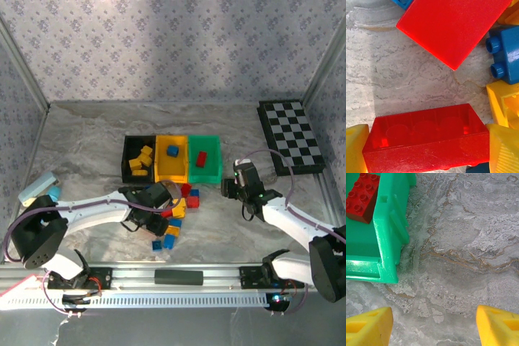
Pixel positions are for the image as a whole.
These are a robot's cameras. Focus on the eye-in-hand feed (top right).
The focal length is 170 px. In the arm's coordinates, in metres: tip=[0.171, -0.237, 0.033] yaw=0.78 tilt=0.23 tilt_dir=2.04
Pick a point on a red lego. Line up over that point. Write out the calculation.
Red lego: pixel (426, 141)
Where the gripper would land: (426, 133)
Gap right in the image ≈ -0.001 m
Gap up in the image ≈ 0.004 m
Image right, in the arm's axes = (cos(yaw), sin(yaw)) = (cos(0.78), sin(0.78)) = (0.711, 0.703)
Image up, in the arm's axes = (-sin(yaw), cos(yaw)) = (-0.703, 0.711)
Move = gap right × image right + gap up × image up = -0.001 × (0.711, 0.703) + 0.004 × (-0.703, 0.711) = (-0.004, 0.002) m
New position = tip + move = (0.171, -0.237) + (-0.004, 0.002) = (0.167, -0.235) m
Length of the move = √((-0.004)² + 0.002²) = 0.004 m
Already lined up (within 0.02 m)? 0.004 < 0.02, so yes
